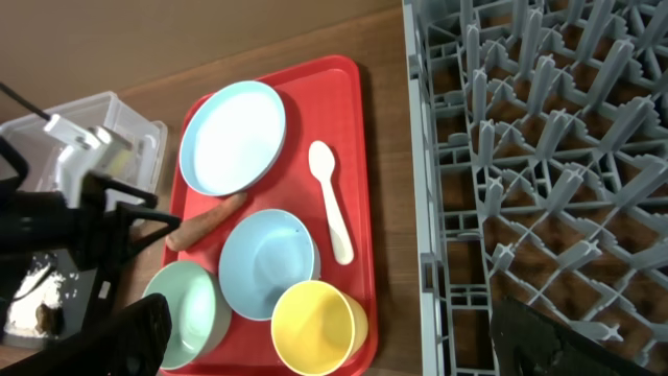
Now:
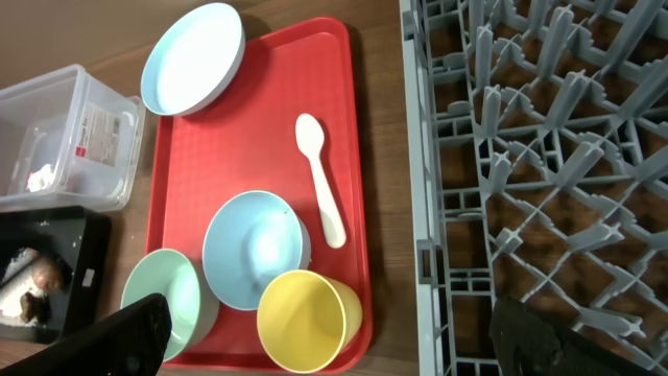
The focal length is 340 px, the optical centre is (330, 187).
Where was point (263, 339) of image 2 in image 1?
[276, 345]
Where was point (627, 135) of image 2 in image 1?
[608, 166]
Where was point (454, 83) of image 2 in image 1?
[454, 117]
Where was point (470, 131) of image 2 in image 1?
[468, 159]
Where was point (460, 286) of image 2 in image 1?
[460, 301]
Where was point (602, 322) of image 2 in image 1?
[587, 330]
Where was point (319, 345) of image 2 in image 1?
[327, 355]
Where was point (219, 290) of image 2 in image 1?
[233, 301]
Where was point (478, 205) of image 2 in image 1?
[476, 226]
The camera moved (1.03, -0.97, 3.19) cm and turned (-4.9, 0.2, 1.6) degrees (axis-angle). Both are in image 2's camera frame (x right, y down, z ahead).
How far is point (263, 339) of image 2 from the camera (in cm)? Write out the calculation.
Match in image 1: (276, 345)
Lens distortion: small
Without the rotation = (276, 345) rotated by (4.9, -0.2, -1.6) degrees = (281, 312)
Disparity in y = 312 − 339 = -27 px
Pixels from centre = 312 − 187 = 125 px
Depth = (focal length × move down − pixels from centre × move ahead) ÷ disparity = (340 × (-0.97) − 125 × 3.19) ÷ (-27) = (-329.8 − 398.75) ÷ (-27) = -728.55 ÷ (-27) = 27.0 cm
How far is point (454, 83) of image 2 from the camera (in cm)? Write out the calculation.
Match in image 1: (454, 117)
Lens distortion: small
Without the rotation = (454, 117) rotated by (4.9, -0.2, -1.6) degrees = (453, 83)
Disparity in x = 453 − 454 = -1 px, too small to triangulate
Depth by eye ≈ 34.5 cm
